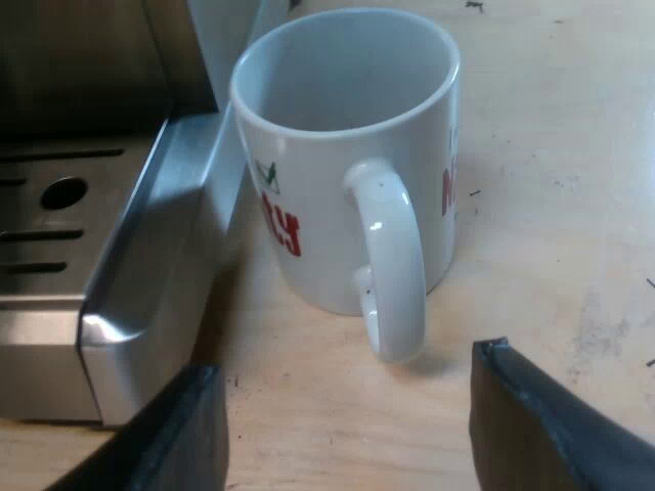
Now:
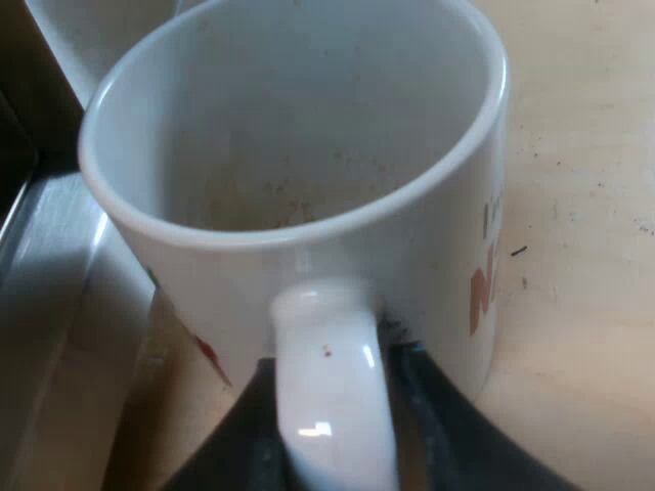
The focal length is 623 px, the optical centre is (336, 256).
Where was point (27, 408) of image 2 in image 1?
[178, 238]
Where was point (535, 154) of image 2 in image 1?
[493, 136]
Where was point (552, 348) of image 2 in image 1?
[491, 248]
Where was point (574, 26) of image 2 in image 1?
[530, 53]
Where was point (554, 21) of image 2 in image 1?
[516, 50]
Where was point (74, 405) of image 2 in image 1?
[197, 249]
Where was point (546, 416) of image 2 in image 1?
[483, 283]
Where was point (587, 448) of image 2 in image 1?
[506, 300]
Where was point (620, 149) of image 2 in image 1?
[551, 134]
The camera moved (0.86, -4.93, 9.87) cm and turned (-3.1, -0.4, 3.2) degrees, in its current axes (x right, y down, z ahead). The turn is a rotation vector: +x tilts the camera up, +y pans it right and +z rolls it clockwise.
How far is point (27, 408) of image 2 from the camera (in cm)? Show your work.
In image 1: (178, 238)
Lens distortion: small
Corrected for the turn = (178, 238) rotated by (3.1, 0.4, -3.2) degrees = (181, 213)
Parallax in y = 213 - 408 = -195 px
Pixels from centre = 213 - 256 = -43 px
Depth = (focal length · move down - pixels from centre · move ahead) / parallax = (623 · (-4.93) - (-43) · 9.87) / (-195) = (-3071.39 - (-424.41)) / (-195) = -2646.98 / (-195) = 13.6 cm
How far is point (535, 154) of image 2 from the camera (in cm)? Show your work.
In image 1: (493, 136)
Lens distortion: small
Corrected for the turn = (493, 136) rotated by (3.1, 0.4, -3.2) degrees = (492, 92)
Parallax in y = 92 - 154 = -62 px
Pixels from centre = 92 - 256 = -164 px
Depth = (focal length · move down - pixels from centre · move ahead) / parallax = (623 · (-4.93) - (-164) · 9.87) / (-62) = (-3071.39 - (-1618.68)) / (-62) = -1452.71 / (-62) = 23.4 cm
